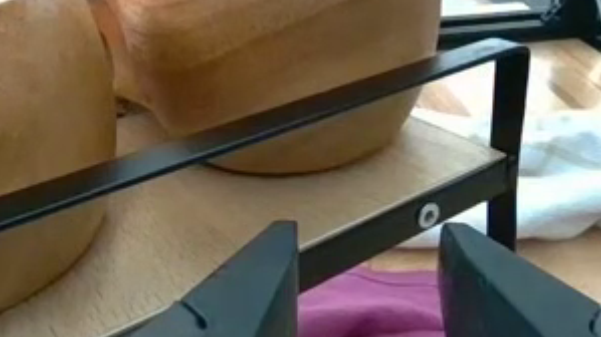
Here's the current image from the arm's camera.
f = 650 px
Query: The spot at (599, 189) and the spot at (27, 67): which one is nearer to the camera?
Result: The spot at (27, 67) is closer to the camera.
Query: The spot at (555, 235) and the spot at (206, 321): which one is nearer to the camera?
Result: The spot at (206, 321) is closer to the camera.
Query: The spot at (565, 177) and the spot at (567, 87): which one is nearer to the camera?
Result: The spot at (565, 177) is closer to the camera.
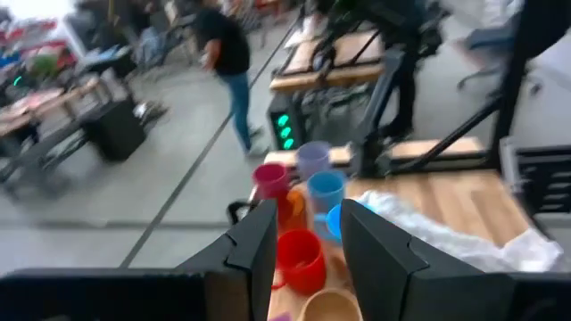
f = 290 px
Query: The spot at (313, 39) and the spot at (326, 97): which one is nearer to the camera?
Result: The spot at (313, 39) is closer to the camera.
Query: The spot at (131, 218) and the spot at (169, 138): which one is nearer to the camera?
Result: The spot at (131, 218) is closer to the camera.
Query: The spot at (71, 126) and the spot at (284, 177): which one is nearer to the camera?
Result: The spot at (284, 177) is closer to the camera.
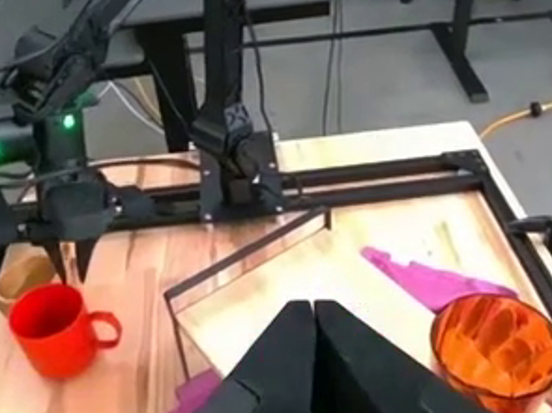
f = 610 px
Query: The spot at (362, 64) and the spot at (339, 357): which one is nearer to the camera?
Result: The spot at (339, 357) is closer to the camera.
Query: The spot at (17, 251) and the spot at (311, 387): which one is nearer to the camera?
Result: The spot at (311, 387) is closer to the camera.
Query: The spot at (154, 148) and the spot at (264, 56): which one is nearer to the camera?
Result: The spot at (154, 148) is closer to the camera.
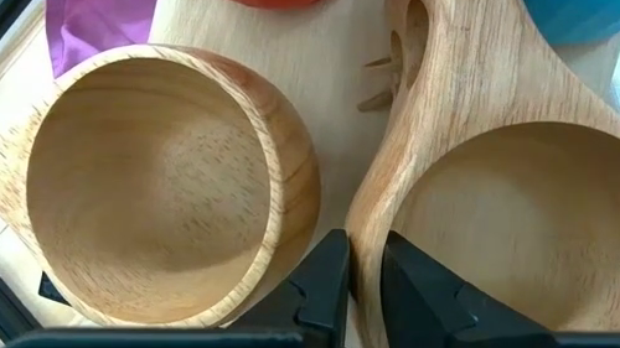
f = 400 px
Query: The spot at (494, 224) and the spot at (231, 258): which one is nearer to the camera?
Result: The spot at (494, 224) is closer to the camera.
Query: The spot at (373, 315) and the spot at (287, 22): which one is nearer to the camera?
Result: The spot at (373, 315) is closer to the camera.
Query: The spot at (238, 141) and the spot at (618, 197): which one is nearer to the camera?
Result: The spot at (618, 197) is closer to the camera.
